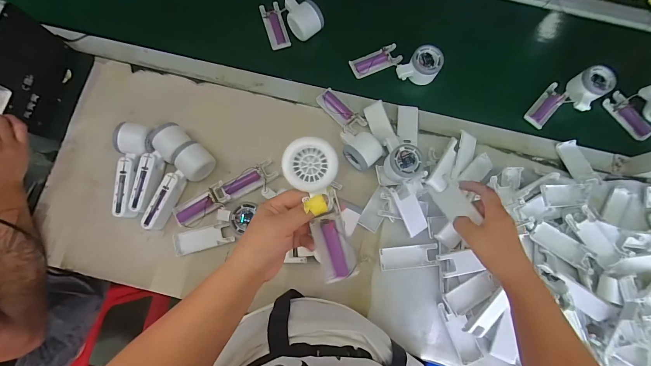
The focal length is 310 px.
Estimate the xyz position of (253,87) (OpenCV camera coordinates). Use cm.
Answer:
(-14.3, -19.2, 62.0)

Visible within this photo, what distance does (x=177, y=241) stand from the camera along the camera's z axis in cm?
55.5

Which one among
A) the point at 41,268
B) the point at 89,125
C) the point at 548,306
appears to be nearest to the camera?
the point at 548,306

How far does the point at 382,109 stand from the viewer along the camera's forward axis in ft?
1.927

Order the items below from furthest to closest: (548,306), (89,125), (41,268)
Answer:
(89,125) → (41,268) → (548,306)

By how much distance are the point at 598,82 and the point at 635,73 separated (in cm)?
11.5

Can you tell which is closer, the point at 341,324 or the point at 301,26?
the point at 341,324

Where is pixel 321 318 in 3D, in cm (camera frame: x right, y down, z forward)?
(-0.5, 17.2, 39.5)

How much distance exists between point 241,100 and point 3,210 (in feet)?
1.403

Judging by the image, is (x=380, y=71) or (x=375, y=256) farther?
(x=380, y=71)

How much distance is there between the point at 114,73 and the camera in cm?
59.8

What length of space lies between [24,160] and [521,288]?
770 mm

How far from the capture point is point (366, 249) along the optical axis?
0.568 metres

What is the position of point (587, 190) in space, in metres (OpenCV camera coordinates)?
(0.476, 0.014, 0.565)

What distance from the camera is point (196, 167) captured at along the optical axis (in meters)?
0.548

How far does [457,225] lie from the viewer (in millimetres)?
411

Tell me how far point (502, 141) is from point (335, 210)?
42.3 centimetres

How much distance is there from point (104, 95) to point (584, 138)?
0.935 m

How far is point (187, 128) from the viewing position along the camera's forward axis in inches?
23.15

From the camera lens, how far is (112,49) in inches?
24.61

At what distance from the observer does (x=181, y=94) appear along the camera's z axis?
0.595 metres

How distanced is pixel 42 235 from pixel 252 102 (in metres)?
0.446

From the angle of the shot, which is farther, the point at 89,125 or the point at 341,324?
the point at 89,125
